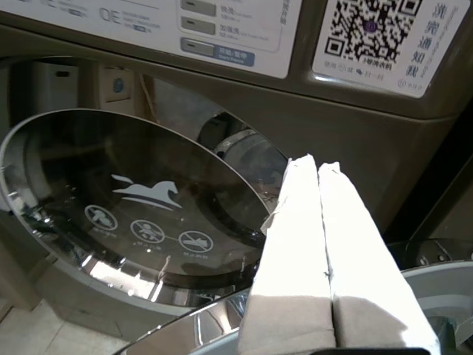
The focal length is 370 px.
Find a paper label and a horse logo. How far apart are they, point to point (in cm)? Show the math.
Paper label: at (391, 23), depth ~ 27.8 cm
Horse logo: at (159, 192), depth ~ 51.4 cm
Offset across the image ~ 28.7 cm
Depth offset = 51.4 - 27.8 = 23.6 cm
Straight-line distance = sqrt(offset across the image**2 + depth offset**2) = sqrt(28.7**2 + 23.6**2) = 37.2 cm
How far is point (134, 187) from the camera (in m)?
0.52
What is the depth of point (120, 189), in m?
0.53
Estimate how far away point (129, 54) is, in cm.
32.9
